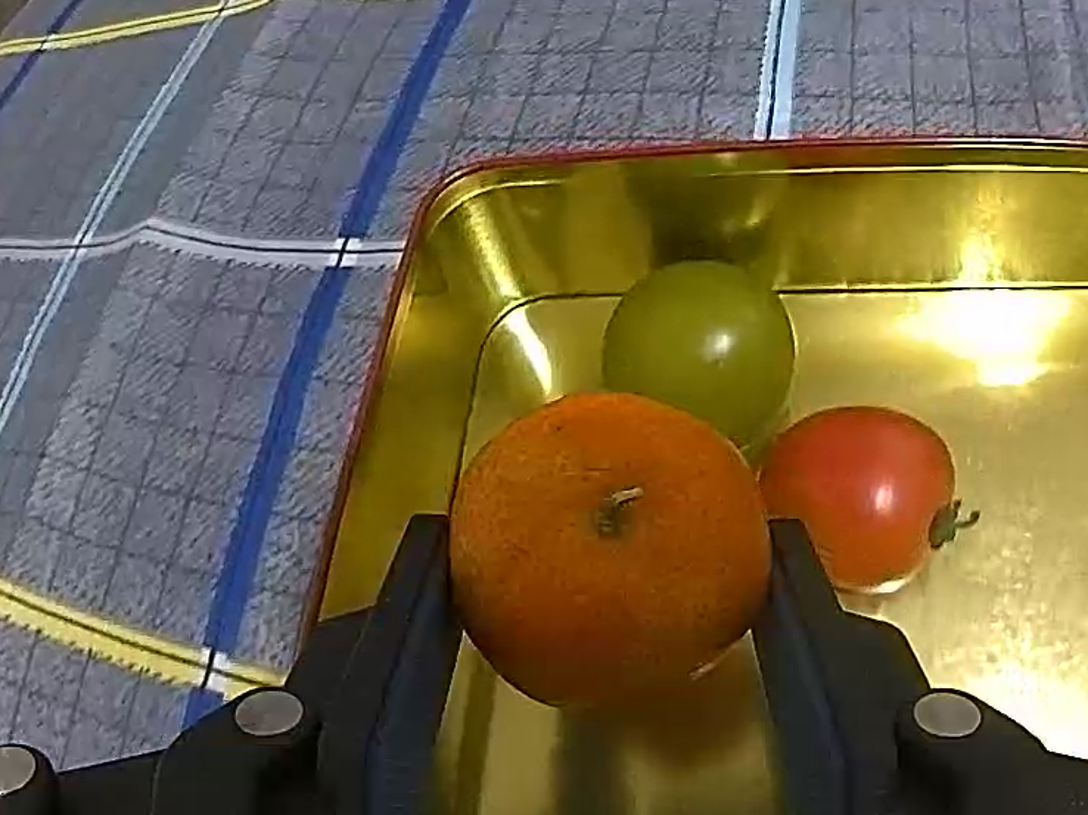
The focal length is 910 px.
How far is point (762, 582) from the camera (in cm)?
9.9
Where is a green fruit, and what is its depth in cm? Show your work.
Position in the image: (701, 341)
Edge pixels: (618, 304), (790, 378)
Apparent size = sqrt((790 - 618)^2 + (378 - 304)^2) = 187 px
Real size ≈ 3.4 cm
Depth = focal length * real size / apparent size = 910 * 3.4 / 187 = 16.5 cm
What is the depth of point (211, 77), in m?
0.279
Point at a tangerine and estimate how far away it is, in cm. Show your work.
Position in the image: (611, 534)
Edge pixels: (451, 566), (767, 526)
Apparent size = sqrt((767 - 451)^2 + (566 - 526)^2) = 319 px
Real size ≈ 3.6 cm
Depth = focal length * real size / apparent size = 910 * 3.6 / 319 = 10.3 cm
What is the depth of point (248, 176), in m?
0.248
